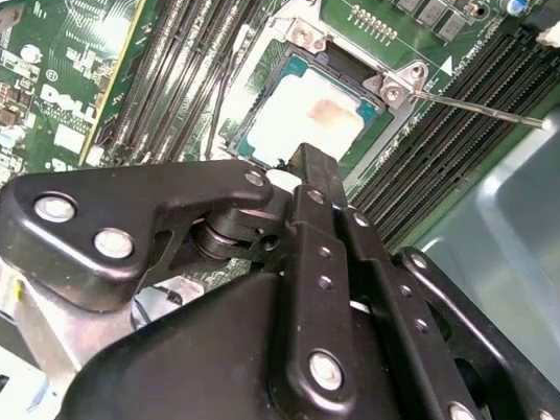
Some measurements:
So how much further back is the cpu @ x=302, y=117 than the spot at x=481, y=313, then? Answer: Depth difference is 0.074 m.
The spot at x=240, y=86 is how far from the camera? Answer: Looks like 0.183 m.
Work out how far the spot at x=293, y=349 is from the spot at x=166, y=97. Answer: My estimate is 0.152 m.
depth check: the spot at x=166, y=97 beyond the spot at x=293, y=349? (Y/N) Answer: Y.
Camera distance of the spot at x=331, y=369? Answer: 0.063 m from the camera.
